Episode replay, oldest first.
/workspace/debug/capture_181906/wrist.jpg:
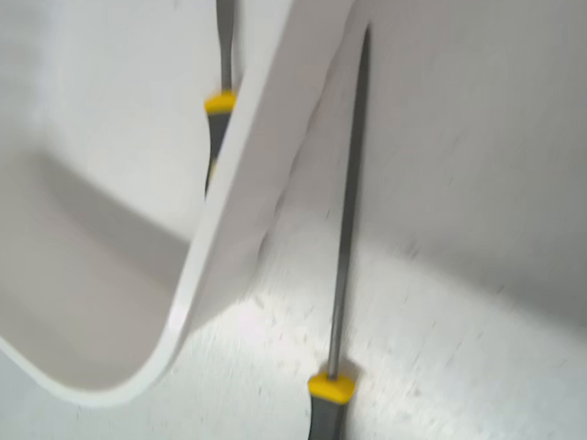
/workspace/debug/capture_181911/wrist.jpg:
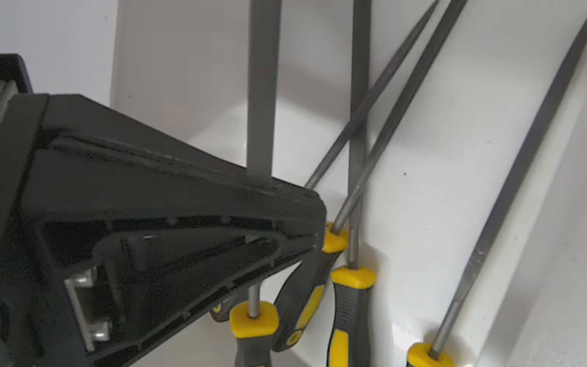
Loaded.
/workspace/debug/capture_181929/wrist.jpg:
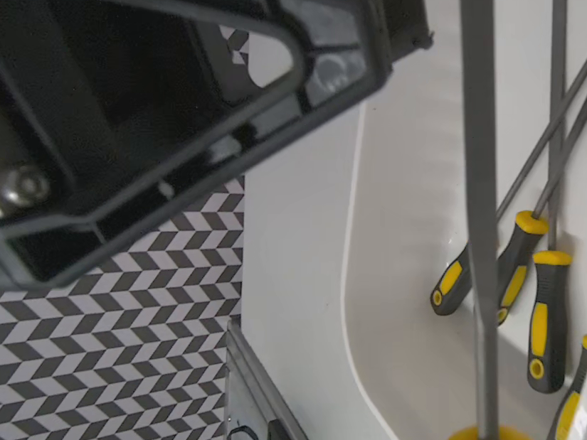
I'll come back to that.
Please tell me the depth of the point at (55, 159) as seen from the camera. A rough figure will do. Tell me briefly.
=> About 4 inches.
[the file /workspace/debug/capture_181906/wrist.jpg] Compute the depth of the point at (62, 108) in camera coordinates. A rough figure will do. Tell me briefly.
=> About 8 inches from the camera.
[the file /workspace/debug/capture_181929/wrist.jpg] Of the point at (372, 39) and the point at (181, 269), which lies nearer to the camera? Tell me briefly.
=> The point at (372, 39), by the look of it.
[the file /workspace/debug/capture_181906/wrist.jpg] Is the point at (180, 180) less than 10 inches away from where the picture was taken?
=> yes
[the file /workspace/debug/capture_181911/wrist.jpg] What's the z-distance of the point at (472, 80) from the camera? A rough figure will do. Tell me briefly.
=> About 7 inches from the camera.
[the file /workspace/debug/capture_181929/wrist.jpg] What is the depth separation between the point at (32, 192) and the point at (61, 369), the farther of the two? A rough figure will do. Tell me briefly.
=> by 23 inches
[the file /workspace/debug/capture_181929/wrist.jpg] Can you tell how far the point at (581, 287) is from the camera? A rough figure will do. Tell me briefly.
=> The depth is 7 inches.
